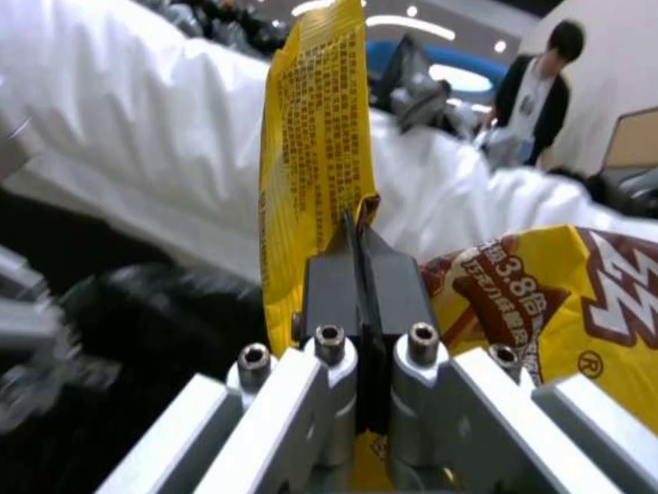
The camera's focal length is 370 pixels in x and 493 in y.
Q: What depth does the camera see pixel (255,44) at in cm?
A: 73.9 cm.
Q: How far into the scene is pixel (91,72), counting from the camera in cm?
A: 43.7 cm.
Q: Let me know the depth of pixel (415,241). Give it in cm.
A: 42.0 cm.
Q: Are the camera and pixel (7,43) less than 30 cm apart? Yes or no?
A: No.
